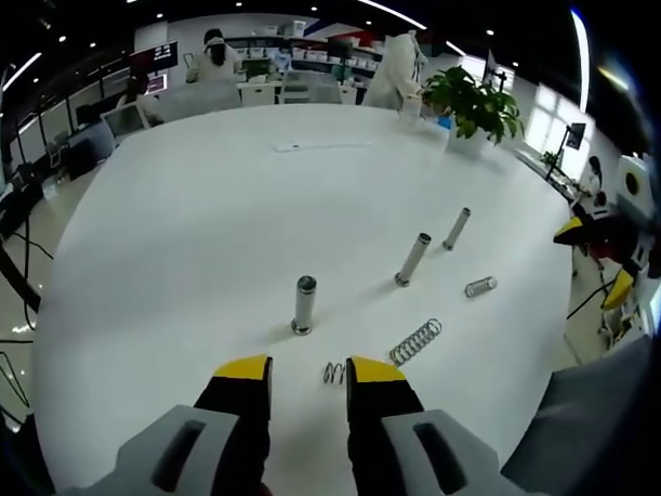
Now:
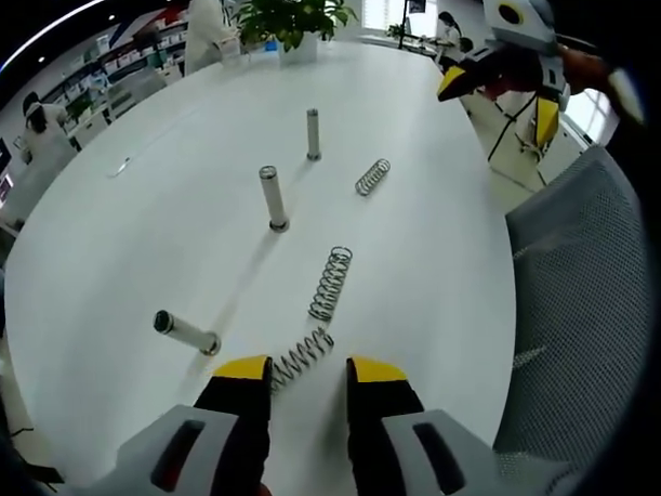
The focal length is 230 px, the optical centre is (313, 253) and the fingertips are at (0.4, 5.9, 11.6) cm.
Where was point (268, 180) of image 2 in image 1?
[421, 244]
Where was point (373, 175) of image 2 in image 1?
[481, 286]
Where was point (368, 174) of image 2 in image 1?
[478, 283]
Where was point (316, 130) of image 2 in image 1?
[462, 226]
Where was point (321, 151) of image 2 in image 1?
[455, 244]
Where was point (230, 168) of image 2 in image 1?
[381, 214]
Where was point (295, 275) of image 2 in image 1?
[392, 323]
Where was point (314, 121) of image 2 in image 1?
[464, 219]
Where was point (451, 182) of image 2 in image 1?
[530, 321]
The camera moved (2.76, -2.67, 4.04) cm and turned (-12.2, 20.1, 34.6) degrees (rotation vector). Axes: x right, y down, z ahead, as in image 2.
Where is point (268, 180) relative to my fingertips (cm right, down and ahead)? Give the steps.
Match in image 1: (421, 244)
Lens distortion: too large to triangulate
Depth by eye ≈ 14.3 cm
Right of the camera ≈ -2.9 cm
Down from the camera ≈ -4.8 cm
Offset = (right, down, depth) - fingertips = (-2.9, -4.8, 14.3) - (0.4, 5.9, 11.6) = (-3.3, -10.7, 2.7) cm
Would closing now pinch that exact spot? no
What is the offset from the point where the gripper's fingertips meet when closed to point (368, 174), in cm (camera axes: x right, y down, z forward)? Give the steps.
Match in image 1: (478, 283)
Lens distortion: too large to triangulate
Depth by eye ≈ 21.0 cm
Right of the camera ≈ 5.3 cm
Down from the camera ≈ -7.7 cm
Offset = (right, down, depth) - fingertips = (5.3, -7.7, 21.0) - (0.4, 5.9, 11.6) = (4.9, -13.6, 9.4) cm
Would closing now pinch that exact spot? no
